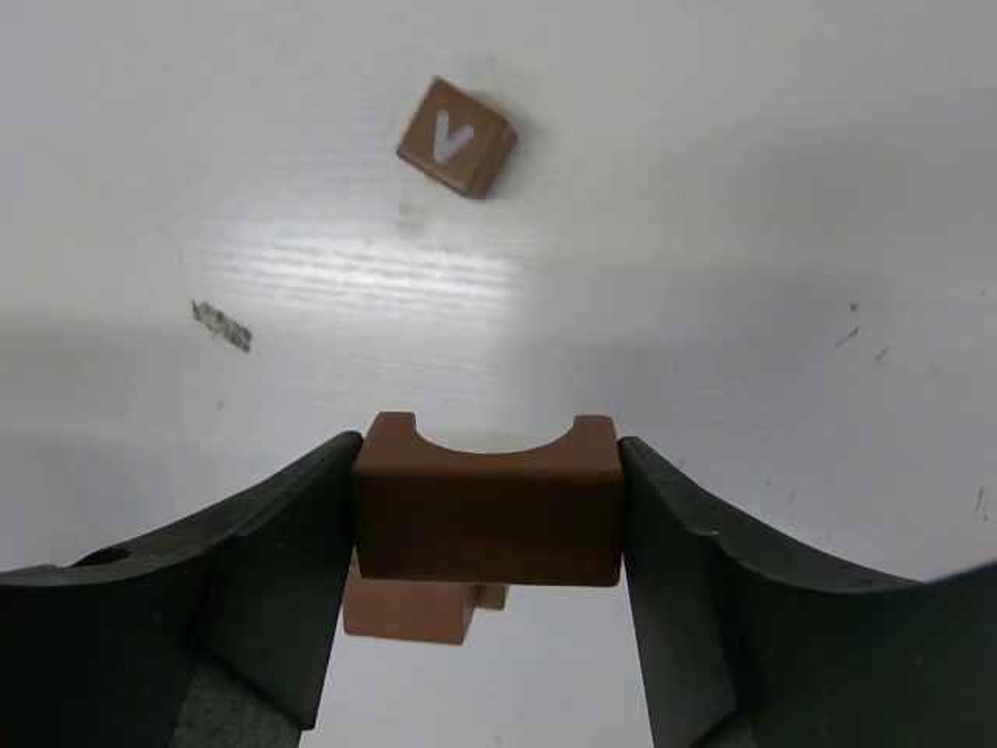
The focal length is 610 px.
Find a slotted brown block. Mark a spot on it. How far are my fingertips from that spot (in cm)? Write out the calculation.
Where the fingertips would meet: at (488, 448), depth: about 14.9 cm
Slotted brown block: at (444, 515), depth: about 12.7 cm
Ahead = object depth - fingertip depth = 12.7 - 14.9 = -2.2 cm
Right of the fingertips: about -0.8 cm
Down from the fingertips: about 1.1 cm
Total distance = sqrt(ahead^2 + right^2 + down^2) = sqrt((-2.2)^2 + (-0.8)^2 + 1.1^2) = 2.6 cm
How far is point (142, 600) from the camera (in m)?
0.061
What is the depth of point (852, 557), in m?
0.250
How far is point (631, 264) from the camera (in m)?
0.239
